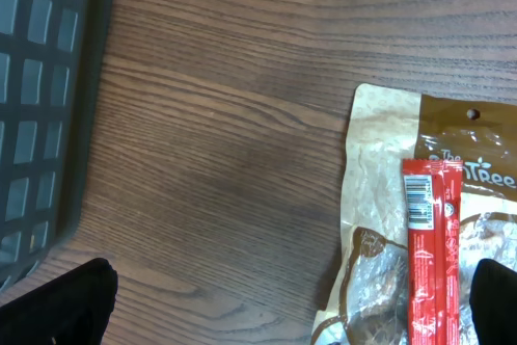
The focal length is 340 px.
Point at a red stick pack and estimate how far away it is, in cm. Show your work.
Position in the image: (433, 177)
Edge pixels: (408, 252), (458, 252)
Span in the image = 458 − 408 = 50 px
Physical span ≈ 2.9 cm
Distance = focal length × physical span / span in the image = 340 × 2.9 / 50 = 19.7 cm
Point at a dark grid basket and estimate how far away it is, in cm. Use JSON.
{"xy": [31, 17], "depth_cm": 18.6}
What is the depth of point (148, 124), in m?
0.27
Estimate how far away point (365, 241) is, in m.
0.23
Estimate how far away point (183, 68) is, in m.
0.26
